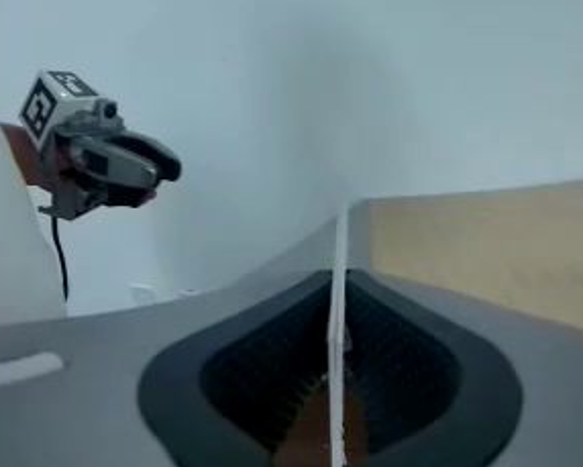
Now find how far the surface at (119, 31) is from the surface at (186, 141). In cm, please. Measured in 3D, the distance from the surface at (186, 141) to the surface at (119, 31) is 38.8 cm.
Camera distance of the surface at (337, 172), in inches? Measured from the camera, the surface at (337, 172) is 31.5 in away.
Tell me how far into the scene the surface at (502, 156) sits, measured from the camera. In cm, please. The estimated depth of the surface at (502, 156) from the camera is 68.5 cm.
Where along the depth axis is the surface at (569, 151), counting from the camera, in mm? From where the picture was taken, the surface at (569, 151) is about 638 mm away.
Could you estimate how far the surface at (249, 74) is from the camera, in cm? Looking through the camera, the surface at (249, 74) is about 71.0 cm away.
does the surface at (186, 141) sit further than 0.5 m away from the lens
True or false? true
